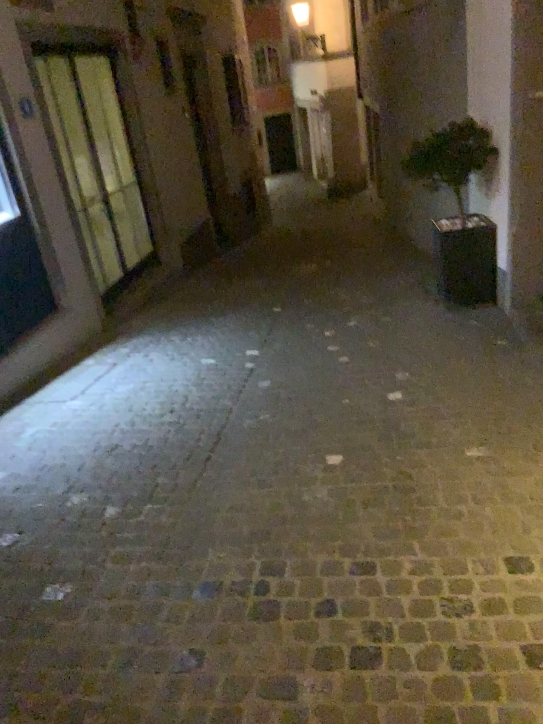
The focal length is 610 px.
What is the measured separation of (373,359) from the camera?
436cm

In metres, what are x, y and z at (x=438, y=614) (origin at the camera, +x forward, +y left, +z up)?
(1.94, -0.54, -0.83)

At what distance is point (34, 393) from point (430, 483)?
3.17 meters

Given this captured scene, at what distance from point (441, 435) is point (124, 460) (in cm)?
170

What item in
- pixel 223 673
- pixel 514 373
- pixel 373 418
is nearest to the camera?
pixel 223 673

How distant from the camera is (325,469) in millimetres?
2961

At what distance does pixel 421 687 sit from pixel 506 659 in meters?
0.26

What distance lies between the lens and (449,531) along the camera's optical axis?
233 cm

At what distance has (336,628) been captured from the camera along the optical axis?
1.94 m

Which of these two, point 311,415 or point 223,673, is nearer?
point 223,673

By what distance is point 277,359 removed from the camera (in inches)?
185

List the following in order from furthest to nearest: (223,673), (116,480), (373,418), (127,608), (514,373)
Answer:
(514,373)
(373,418)
(116,480)
(127,608)
(223,673)

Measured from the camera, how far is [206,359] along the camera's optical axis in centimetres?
491

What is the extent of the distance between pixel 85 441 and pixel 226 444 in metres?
0.88

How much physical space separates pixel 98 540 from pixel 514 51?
4.02m

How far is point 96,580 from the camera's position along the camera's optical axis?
2373mm

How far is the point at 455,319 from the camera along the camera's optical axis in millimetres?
4902

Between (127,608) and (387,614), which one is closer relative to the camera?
(387,614)

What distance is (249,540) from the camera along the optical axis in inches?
98.2

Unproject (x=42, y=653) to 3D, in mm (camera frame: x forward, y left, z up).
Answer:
(2033, 764, -1004)

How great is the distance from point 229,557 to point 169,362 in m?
2.71

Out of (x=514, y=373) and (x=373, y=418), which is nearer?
(x=373, y=418)

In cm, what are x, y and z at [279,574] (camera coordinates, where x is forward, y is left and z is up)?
(225, -4, -82)
